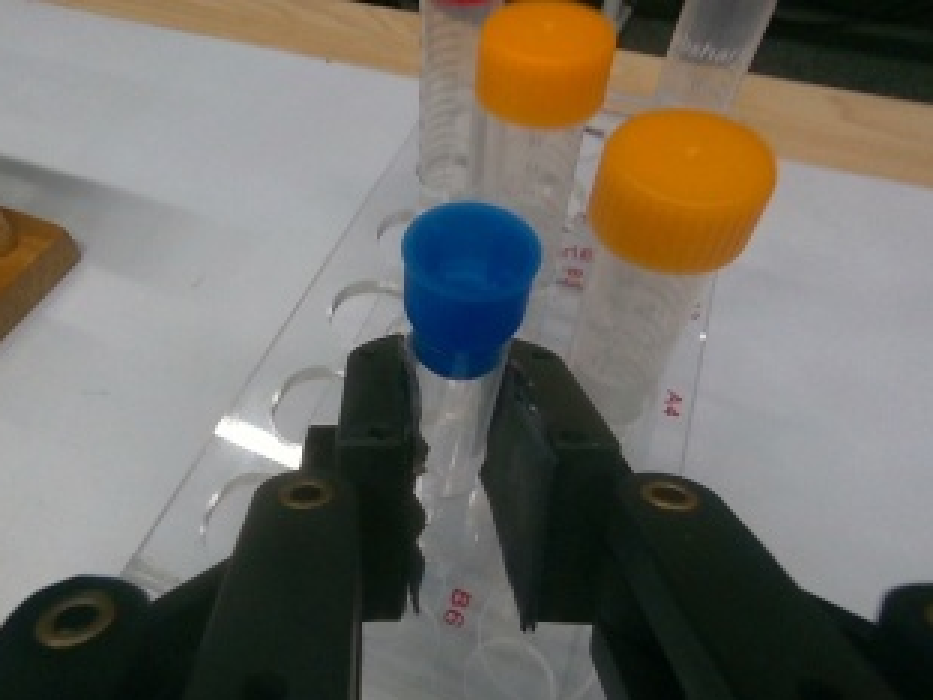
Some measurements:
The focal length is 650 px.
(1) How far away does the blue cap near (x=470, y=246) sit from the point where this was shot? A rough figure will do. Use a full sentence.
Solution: Relative to the camera, the blue cap near (x=470, y=246) sits at a depth of 0.07 meters.
